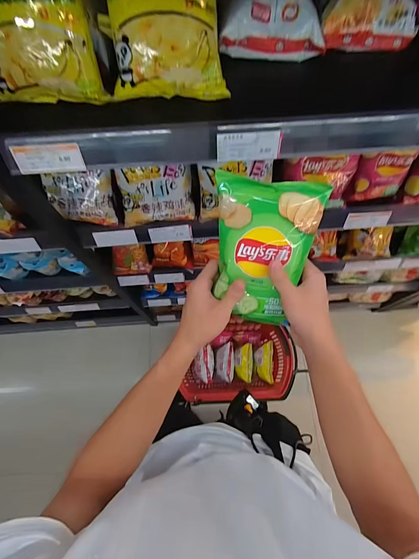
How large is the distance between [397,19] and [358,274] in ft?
2.67

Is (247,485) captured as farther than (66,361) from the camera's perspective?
No

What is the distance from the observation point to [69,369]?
161.8 centimetres

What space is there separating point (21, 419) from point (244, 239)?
200.1 centimetres

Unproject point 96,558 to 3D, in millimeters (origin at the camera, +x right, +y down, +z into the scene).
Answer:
(-85, 209, 212)

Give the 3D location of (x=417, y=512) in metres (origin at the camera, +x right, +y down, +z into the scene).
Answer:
(0.234, 0.262, 0.318)

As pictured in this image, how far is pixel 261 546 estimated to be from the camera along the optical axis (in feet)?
0.75

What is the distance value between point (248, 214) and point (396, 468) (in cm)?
34.8

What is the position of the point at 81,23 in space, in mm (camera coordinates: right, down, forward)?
(-166, -333, 366)

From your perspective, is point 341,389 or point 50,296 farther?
point 50,296

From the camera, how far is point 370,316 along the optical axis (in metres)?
1.48

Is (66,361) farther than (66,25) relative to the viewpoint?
Yes

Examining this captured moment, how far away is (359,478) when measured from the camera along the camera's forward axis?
34.7 centimetres

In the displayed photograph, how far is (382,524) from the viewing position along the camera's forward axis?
1.072ft

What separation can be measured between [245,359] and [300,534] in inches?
38.33

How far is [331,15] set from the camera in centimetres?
40.7

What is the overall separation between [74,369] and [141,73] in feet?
5.37

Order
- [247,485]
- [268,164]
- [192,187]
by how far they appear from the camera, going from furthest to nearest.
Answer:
[192,187] > [268,164] > [247,485]

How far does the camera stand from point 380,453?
1.120ft

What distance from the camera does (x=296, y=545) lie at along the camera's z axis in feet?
0.75

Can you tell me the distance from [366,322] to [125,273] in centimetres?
128.6

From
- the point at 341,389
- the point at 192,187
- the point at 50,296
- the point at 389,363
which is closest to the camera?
the point at 341,389

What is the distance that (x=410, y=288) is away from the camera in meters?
1.18
